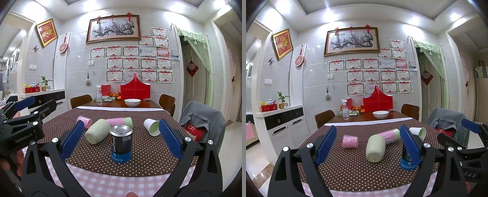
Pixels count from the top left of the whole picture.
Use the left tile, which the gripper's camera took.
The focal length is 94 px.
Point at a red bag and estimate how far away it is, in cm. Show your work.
Location: (135, 90)
Opposite edges: (120, 86), (150, 86)
Span in the image = 150 − 120 = 30 px
Real span ≈ 41.0 cm
Distance = focal length × real span ÷ span in the image = 94 × 41.0 ÷ 30 = 128.5 cm
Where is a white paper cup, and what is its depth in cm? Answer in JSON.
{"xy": [152, 127], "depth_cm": 37.6}
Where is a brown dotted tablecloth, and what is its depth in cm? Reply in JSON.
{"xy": [151, 148], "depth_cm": 28.8}
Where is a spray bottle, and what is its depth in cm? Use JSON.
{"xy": [98, 97], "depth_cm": 101.6}
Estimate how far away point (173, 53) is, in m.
1.31
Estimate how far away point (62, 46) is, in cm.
140.5
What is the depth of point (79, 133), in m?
0.10
